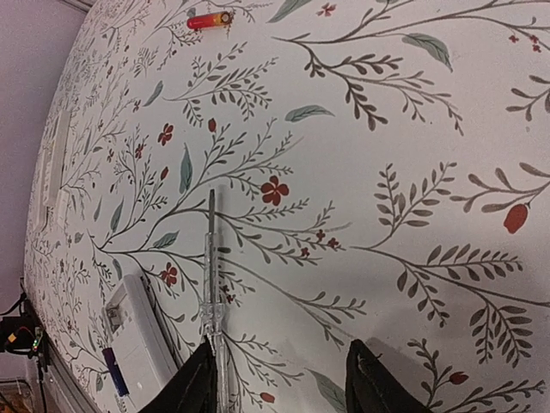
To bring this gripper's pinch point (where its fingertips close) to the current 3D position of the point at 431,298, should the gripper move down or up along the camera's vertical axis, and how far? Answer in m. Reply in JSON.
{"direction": "up", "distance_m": 0.019}

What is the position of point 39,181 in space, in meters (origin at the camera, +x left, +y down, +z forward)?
(0.401, -0.039, 0.383)

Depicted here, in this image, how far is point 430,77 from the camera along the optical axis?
0.10 meters

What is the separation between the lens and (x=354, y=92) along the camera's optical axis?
4.67 inches

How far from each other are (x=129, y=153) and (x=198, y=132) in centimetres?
8.9

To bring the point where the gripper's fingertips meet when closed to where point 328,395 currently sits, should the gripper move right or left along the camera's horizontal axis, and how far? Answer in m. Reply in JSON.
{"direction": "right", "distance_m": 0.021}

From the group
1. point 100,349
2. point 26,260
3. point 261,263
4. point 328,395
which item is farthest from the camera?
point 26,260

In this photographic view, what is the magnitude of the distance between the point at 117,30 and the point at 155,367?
0.41 m

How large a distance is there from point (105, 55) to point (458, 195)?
43.2 cm

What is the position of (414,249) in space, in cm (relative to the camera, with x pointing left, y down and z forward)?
(-5.0, 1.6, 9.7)

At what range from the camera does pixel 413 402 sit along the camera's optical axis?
54mm

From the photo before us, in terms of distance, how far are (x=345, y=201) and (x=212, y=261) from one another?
7.4 centimetres

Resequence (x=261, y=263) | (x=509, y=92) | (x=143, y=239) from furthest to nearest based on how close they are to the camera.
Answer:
1. (x=143, y=239)
2. (x=261, y=263)
3. (x=509, y=92)

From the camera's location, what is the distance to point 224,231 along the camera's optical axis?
0.485ft

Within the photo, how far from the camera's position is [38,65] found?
0.50 m

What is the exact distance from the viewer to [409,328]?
0.09m

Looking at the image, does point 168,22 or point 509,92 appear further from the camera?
point 168,22

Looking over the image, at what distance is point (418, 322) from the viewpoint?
0.302ft

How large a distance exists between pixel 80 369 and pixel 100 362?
7.7cm

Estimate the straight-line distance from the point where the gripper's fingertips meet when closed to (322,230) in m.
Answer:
0.05

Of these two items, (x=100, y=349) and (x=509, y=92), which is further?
(x=100, y=349)

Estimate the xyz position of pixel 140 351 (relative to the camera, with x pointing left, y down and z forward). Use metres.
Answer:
(0.083, 0.090, 0.151)

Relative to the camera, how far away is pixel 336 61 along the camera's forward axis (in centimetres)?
12.6

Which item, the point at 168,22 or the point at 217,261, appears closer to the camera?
the point at 217,261

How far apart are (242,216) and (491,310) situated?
115mm

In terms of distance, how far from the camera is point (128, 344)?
16.0cm

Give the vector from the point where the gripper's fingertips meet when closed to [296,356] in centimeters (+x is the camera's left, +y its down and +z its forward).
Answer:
(-0.8, 1.4, 2.3)
